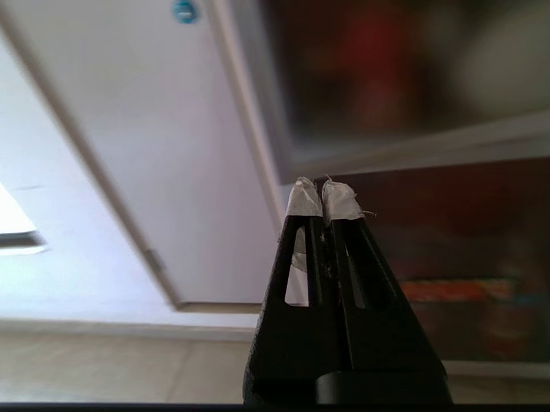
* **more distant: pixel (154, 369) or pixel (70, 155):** pixel (154, 369)
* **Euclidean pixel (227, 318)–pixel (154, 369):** 15.7 in
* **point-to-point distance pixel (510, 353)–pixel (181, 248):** 41.9 in
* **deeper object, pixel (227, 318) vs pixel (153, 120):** pixel (227, 318)
